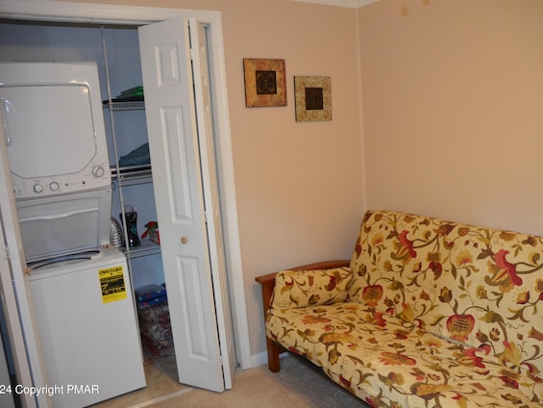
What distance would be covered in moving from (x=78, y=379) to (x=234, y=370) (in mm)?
891

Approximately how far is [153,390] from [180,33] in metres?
2.03

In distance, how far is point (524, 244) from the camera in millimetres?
2043

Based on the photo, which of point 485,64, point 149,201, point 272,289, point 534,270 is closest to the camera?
point 534,270

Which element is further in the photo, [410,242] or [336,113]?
[336,113]

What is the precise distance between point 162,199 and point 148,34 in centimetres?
88

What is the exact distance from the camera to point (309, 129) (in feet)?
9.86

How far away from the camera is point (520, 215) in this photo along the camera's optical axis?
225 centimetres

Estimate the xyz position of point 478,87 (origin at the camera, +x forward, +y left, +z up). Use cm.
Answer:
(238, -107, 60)

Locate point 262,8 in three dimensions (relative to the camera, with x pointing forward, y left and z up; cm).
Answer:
(276, 5, 116)

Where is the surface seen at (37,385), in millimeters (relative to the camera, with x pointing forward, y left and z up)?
(2211, 1099, -850)

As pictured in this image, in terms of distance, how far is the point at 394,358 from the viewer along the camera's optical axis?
202 cm

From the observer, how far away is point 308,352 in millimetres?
2322

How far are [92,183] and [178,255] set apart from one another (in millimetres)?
636

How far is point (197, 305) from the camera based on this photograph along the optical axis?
2.63 metres

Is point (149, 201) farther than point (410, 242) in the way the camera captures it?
Yes

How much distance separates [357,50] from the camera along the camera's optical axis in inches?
123

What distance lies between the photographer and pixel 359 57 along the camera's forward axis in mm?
3127

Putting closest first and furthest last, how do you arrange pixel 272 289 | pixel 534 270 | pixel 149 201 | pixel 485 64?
pixel 534 270
pixel 485 64
pixel 272 289
pixel 149 201

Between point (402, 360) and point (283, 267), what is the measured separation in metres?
1.16

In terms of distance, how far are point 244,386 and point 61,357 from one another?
1.02 meters

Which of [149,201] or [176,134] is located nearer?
[176,134]

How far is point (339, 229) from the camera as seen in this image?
10.5ft
